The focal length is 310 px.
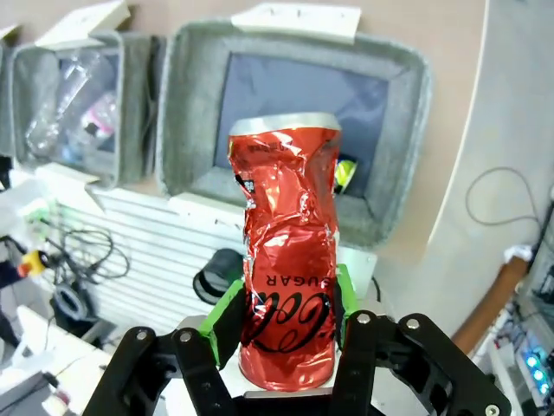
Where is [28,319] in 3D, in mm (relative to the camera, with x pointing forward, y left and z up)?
(780, 831, -353)

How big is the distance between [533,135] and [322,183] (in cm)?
146.9

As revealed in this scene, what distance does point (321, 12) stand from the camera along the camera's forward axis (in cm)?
30.1

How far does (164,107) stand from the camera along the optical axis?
0.33m

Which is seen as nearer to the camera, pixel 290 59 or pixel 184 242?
pixel 290 59

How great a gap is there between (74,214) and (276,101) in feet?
2.08

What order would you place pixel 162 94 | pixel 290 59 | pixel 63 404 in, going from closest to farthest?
pixel 162 94 < pixel 290 59 < pixel 63 404

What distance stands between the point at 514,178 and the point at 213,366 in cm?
150.1

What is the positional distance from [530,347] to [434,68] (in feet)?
5.36

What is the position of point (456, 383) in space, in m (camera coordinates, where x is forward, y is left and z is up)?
(0.070, -0.051, -0.048)

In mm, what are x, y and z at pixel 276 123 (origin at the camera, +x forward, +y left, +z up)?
(121, 0, 36)

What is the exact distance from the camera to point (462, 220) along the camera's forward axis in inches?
48.93

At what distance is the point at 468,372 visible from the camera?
7.3cm

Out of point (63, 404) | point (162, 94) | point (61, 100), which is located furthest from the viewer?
point (63, 404)

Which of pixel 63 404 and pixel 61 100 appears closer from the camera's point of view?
pixel 61 100

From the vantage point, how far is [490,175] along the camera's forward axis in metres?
1.14

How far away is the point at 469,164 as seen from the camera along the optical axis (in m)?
1.16

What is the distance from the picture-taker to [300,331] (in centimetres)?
13.1

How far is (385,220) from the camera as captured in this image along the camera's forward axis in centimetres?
35.1

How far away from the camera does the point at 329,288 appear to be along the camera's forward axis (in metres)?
0.13

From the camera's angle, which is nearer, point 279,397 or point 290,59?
point 279,397

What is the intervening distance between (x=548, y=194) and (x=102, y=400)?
1.68 m

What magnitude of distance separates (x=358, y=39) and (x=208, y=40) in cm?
19.3
